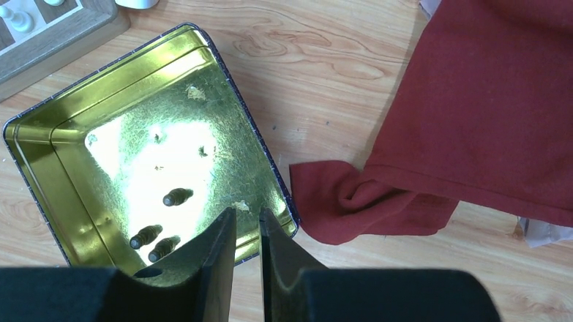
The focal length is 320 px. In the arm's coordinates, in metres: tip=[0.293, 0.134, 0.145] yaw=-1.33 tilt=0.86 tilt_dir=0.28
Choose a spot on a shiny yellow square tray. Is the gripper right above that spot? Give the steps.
Shiny yellow square tray: at (47, 168)
Going straight down, the gripper lands at: (260, 194)
Gap right in the picture ~ -0.175 m
Gap up in the picture ~ 0.024 m
Picture right, in the arm's axes = (cos(yaw), sin(yaw)) = (cos(-1.33), sin(-1.33)) = (0.238, -0.971)
Picture up, in the arm's axes = (-sin(yaw), cos(yaw)) = (0.971, 0.238)
Move = gap right * picture right + gap up * picture up = -0.175 * (0.238, -0.971) + 0.024 * (0.971, 0.238) = (-0.018, 0.176) m
Goal = tip + move = (0.293, 0.134) + (-0.018, 0.176) = (0.275, 0.310) m
Length of the move = sqrt((-0.018)**2 + 0.176**2) = 0.177 m
Lined up (within 0.02 m)? 0.177 >= 0.02, so no
